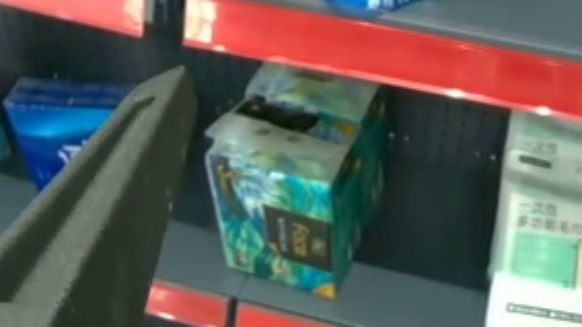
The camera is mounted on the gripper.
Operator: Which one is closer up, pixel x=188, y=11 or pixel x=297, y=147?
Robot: Pixel x=188, y=11
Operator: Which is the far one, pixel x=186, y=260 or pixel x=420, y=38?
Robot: Pixel x=186, y=260
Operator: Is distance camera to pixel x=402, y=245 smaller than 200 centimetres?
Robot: Yes
